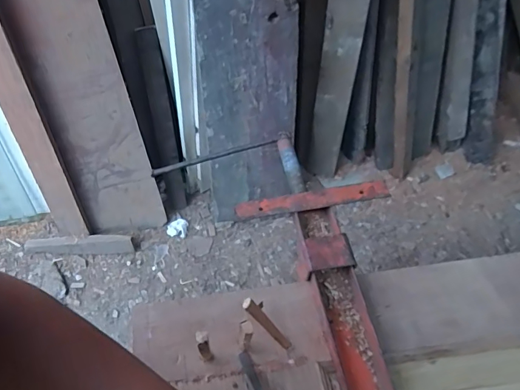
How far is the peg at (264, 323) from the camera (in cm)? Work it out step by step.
Edges: (244, 299), (291, 346)
Physical size ≈ 7.4 cm
Size in pixels = √((291 - 244)² + (346 - 299)²) = 66 px
Focal length ≈ 430 px
Distance from the camera = focal length × physical size / size in pixels = 430 × 7.4 / 66 = 48.2 cm
